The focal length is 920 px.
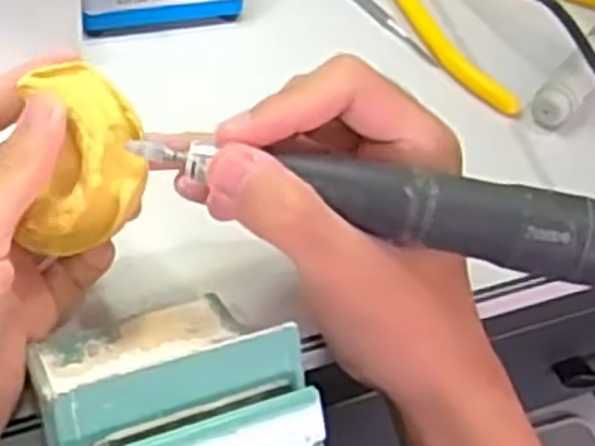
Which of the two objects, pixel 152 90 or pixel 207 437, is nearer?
pixel 207 437

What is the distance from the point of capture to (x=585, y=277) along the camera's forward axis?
0.971 feet

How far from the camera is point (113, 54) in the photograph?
0.455 m

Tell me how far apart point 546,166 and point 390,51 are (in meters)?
0.104

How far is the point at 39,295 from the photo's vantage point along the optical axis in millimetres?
327

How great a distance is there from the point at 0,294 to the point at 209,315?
90 mm

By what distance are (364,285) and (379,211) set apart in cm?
2.4

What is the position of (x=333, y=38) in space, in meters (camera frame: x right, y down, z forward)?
(0.019, -0.099, 0.491)

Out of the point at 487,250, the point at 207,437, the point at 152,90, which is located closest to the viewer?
the point at 207,437

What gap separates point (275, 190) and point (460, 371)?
0.309 feet

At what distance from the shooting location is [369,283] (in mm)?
296

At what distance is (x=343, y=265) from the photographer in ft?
0.952

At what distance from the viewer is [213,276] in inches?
14.56

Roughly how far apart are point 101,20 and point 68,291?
0.170 meters

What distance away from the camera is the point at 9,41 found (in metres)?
0.393

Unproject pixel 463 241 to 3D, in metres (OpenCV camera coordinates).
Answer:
(0.052, 0.006, 0.293)

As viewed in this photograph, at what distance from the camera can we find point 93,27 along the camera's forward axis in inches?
17.75

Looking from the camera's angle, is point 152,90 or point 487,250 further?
point 152,90

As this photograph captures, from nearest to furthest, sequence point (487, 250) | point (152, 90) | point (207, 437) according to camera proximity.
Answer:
point (207, 437) < point (487, 250) < point (152, 90)

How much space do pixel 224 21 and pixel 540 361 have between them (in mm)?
270

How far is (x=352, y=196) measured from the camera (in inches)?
11.39

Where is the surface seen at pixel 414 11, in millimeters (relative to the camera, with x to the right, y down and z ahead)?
(63, -114, 497)
